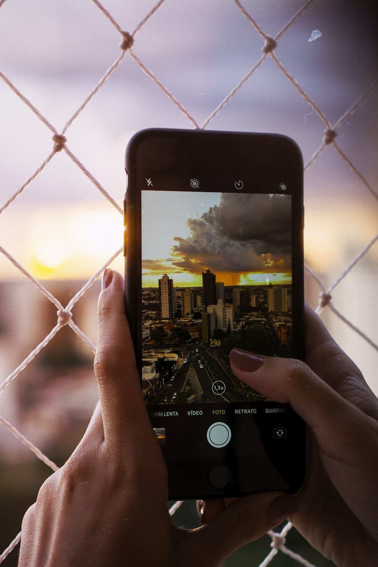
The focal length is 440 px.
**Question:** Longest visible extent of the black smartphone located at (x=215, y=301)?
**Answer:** 0.158 m

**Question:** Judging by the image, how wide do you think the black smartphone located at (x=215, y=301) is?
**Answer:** 0.076 m

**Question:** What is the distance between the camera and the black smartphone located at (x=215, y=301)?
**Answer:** 0.190 m

